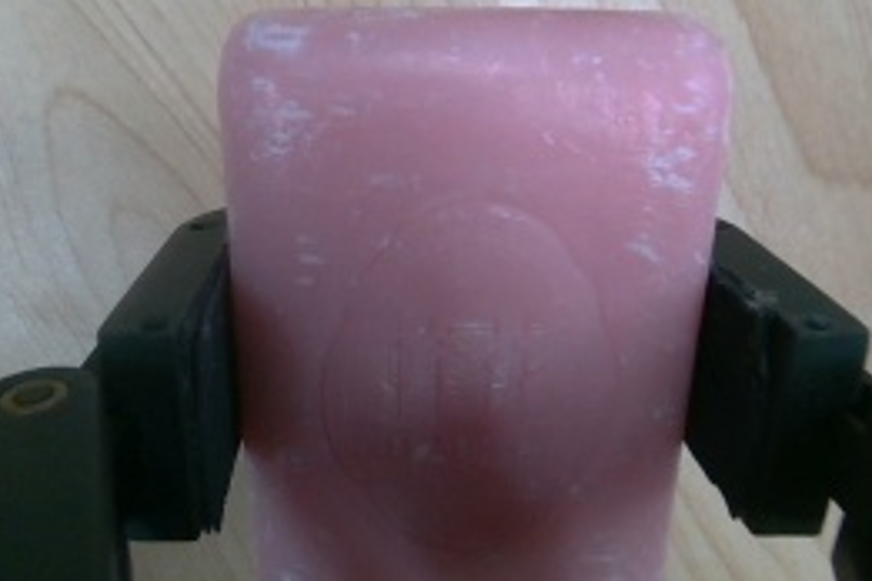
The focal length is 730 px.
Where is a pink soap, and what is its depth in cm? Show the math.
Position in the image: (472, 322)
Edges: (235, 322), (696, 322)
Size in the image = 696 - 235 = 461 px
Physical size: about 4.3 cm
Distance = focal length * physical size / size in the image = 730 * 4.3 / 461 = 6.8 cm
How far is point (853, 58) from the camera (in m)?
0.12
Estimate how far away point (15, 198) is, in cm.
12.4
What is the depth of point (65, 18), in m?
0.12
